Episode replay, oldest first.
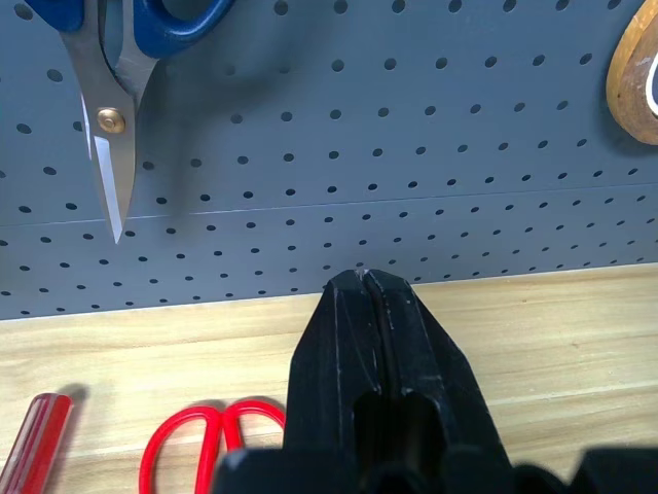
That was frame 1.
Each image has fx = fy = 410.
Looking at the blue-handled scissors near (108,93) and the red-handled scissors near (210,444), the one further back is the red-handled scissors.
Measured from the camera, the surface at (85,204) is 232 millimeters away.
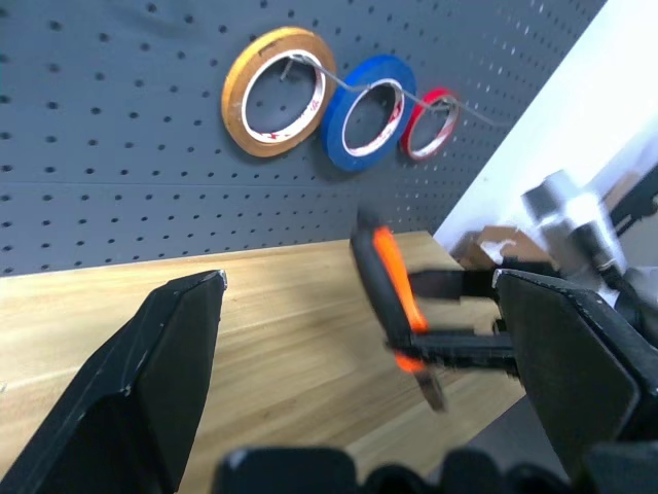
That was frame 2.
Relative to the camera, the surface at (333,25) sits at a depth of 310 millimeters.
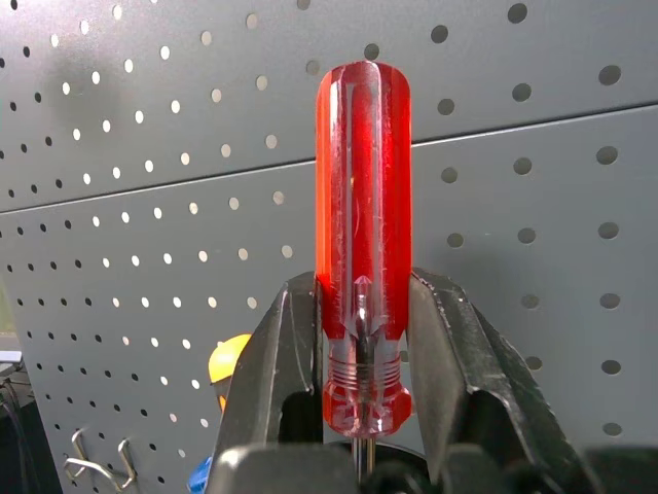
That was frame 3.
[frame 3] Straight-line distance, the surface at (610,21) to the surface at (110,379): 307 millimeters.
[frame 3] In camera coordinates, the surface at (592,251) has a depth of 134 millimeters.
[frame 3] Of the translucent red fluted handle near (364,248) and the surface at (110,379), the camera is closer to the translucent red fluted handle near (364,248).
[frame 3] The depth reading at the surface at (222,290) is 205 millimeters.
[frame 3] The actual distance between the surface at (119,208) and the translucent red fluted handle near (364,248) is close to 180 millimeters.
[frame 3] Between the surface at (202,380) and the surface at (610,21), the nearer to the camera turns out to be the surface at (610,21).
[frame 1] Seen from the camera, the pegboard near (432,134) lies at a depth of 216 millimeters.
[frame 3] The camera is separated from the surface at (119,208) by 223 millimeters.
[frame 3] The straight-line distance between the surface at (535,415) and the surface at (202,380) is 199 millimeters.
